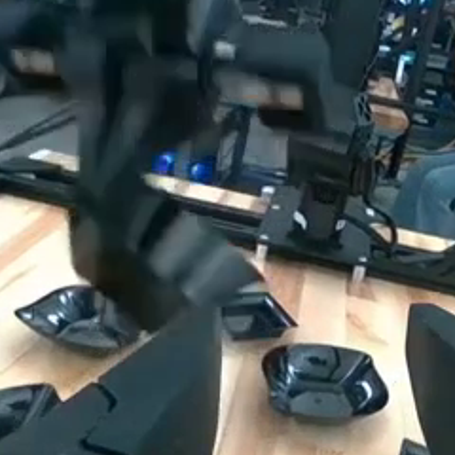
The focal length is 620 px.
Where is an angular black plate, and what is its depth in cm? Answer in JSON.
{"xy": [327, 387], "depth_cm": 42.5}
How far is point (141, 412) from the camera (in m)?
0.067
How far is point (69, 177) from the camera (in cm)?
73.3
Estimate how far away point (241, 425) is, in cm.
40.4
